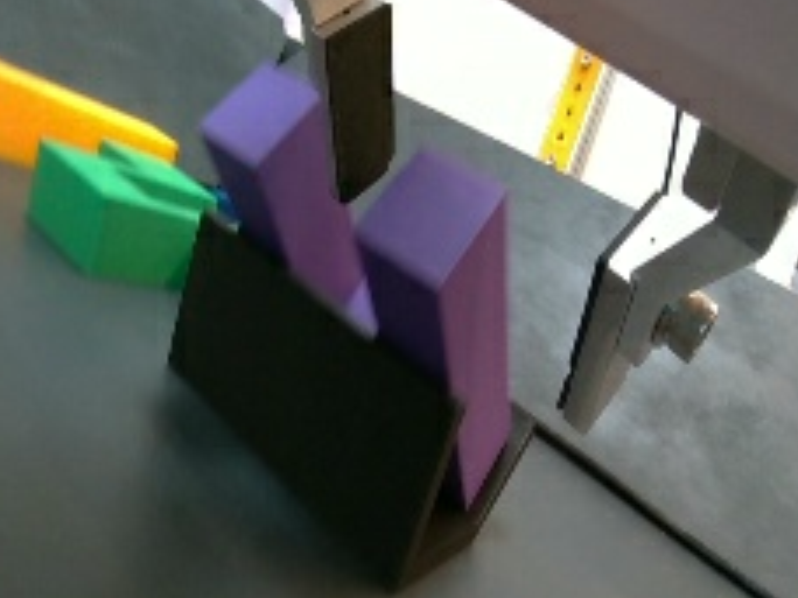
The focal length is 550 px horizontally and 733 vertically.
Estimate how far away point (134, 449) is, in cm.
16.2
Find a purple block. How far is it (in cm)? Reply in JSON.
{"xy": [432, 246], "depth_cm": 14.0}
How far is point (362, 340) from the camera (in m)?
0.17
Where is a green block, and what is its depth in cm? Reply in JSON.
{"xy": [110, 225], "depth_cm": 24.6}
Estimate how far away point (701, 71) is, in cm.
6.3
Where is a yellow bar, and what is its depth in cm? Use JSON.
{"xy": [26, 110], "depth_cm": 32.2}
